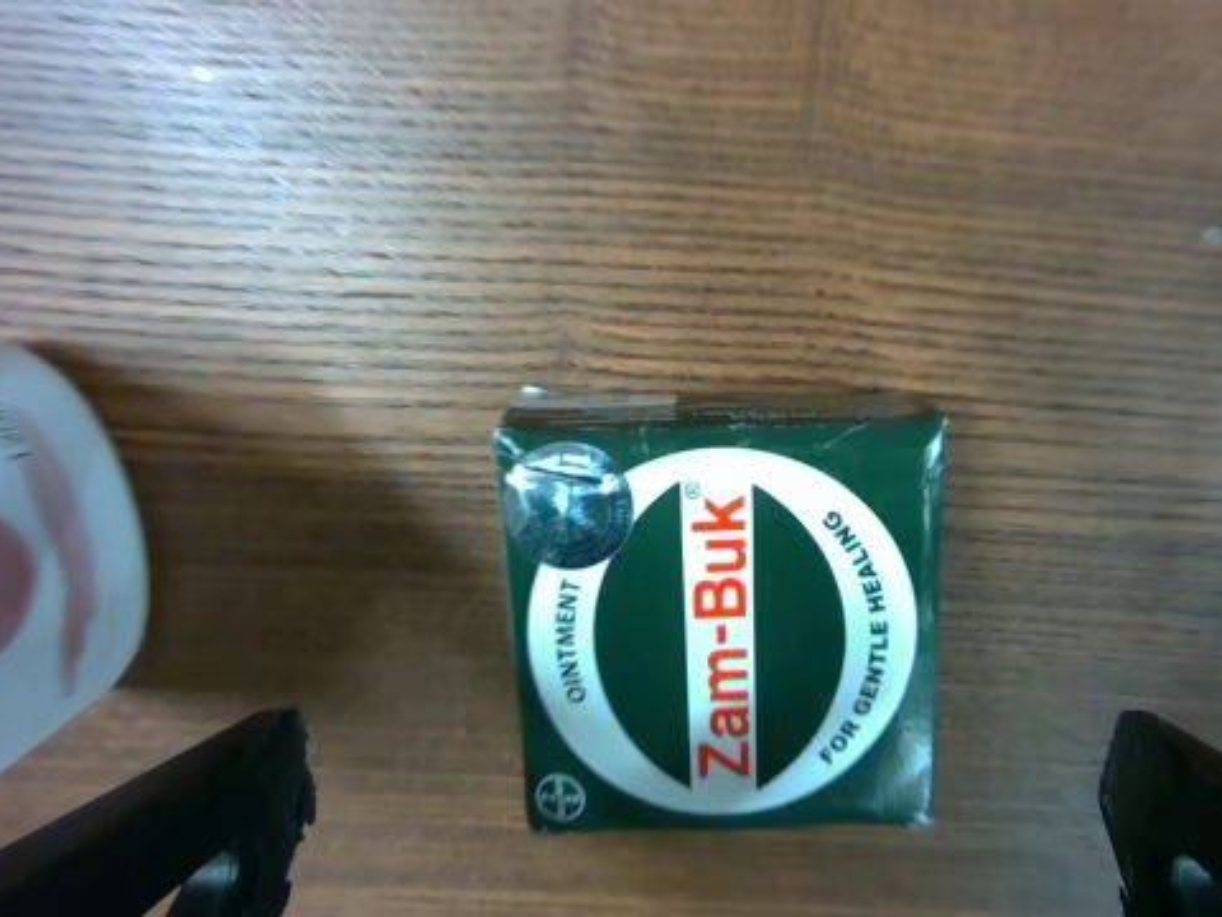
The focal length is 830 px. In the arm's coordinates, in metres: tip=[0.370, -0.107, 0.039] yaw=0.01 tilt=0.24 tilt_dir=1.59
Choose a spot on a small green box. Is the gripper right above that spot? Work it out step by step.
Small green box: at (724, 523)
Spot straight below the gripper: (706, 662)
Error right in the picture ~ 0.002 m
Error up in the picture ~ 0.021 m
Picture right, in the arm's axes = (cos(yaw), sin(yaw)) = (cos(0.01), sin(0.01)) = (1.000, 0.010)
Picture up, in the arm's axes = (-sin(yaw), cos(yaw)) = (-0.010, 1.000)
Move = error right * picture right + error up * picture up = 0.002 * (1.000, 0.010) + 0.021 * (-0.010, 1.000) = (0.002, 0.021) m
Goal = tip + move = (0.370, -0.107) + (0.002, 0.021) = (0.372, -0.086) m
Length of the move = sqrt(0.002**2 + 0.021**2) = 0.021 m
Lined up (within 0.02 m)? 0.021 >= 0.02, so no
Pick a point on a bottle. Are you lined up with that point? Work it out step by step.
Bottle: at (24, 594)
Spot straight below the gripper: (706, 662)
Error right in the picture ~ -0.095 m
Error up in the picture ~ 0.010 m
Picture right, in the arm's axes = (cos(yaw), sin(yaw)) = (cos(0.01), sin(0.01)) = (1.000, 0.010)
Picture up, in the arm's axes = (-sin(yaw), cos(yaw)) = (-0.010, 1.000)
Move = error right * picture right + error up * picture up = -0.095 * (1.000, 0.010) + 0.010 * (-0.010, 1.000) = (-0.095, 0.009) m
Goal = tip + move = (0.370, -0.107) + (-0.095, 0.009) = (0.275, -0.098) m
Length of the move = sqrt((-0.095)**2 + 0.009**2) = 0.095 m
Lined up (within 0.02 m)? 0.095 >= 0.02, so no
